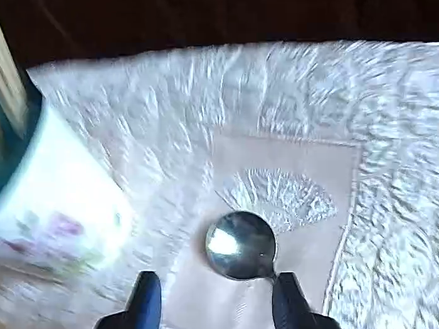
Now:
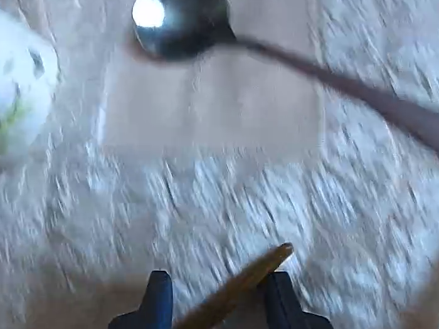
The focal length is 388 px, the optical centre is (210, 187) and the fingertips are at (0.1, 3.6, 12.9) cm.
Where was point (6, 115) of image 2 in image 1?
[85, 256]
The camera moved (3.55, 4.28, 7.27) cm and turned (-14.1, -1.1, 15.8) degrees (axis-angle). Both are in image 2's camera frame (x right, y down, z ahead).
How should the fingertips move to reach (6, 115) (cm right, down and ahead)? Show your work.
Match in image 1: (85, 256)
Lens distortion: too large to triangulate
Depth by eye ≈ 17.7 cm
Right of the camera ≈ -10.5 cm
Down from the camera ≈ -3.7 cm
From the fingertips = (right, down, depth) - fingertips = (-10.5, -3.7, 17.7) - (0.1, 3.6, 12.9) = (-10.6, -7.3, 4.8) cm
Is that point where the fingertips would close? no
